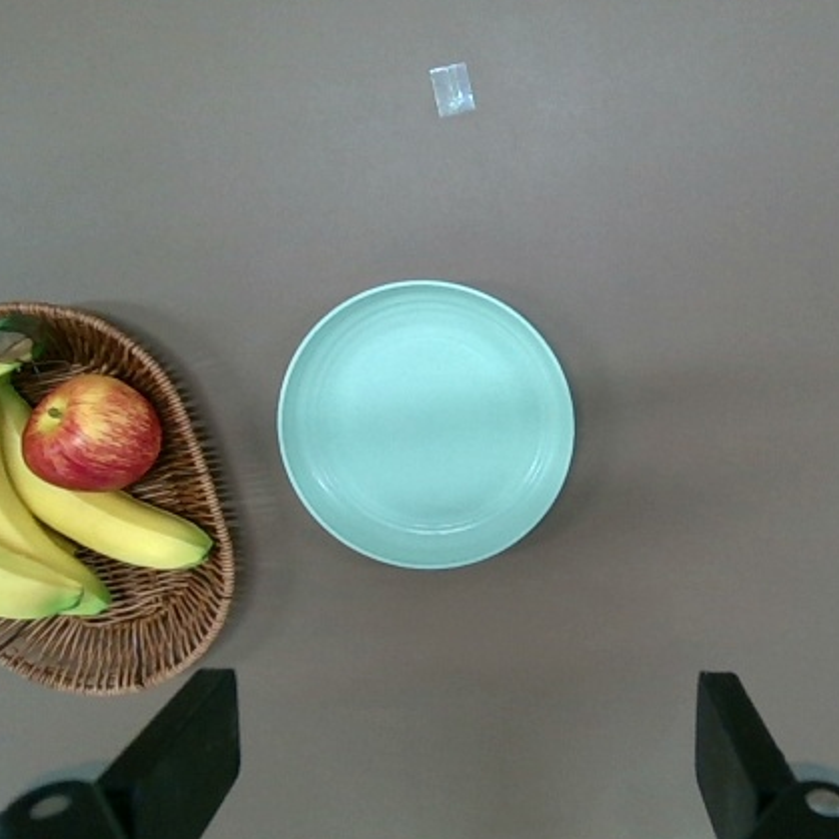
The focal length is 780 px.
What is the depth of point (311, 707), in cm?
58.6
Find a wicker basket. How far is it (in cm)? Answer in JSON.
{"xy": [163, 621], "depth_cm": 55.5}
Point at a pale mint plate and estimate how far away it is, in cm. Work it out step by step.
Pixel: (425, 415)
Opposite edges: (279, 424), (573, 424)
Apparent size = 573 − 279 = 294 px
Actual size ≈ 19.7 cm
Distance = focal length × actual size ÷ apparent size = 780 × 19.7 ÷ 294 = 52.3 cm
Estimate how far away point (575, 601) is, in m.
0.568
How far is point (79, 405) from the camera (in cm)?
47.1
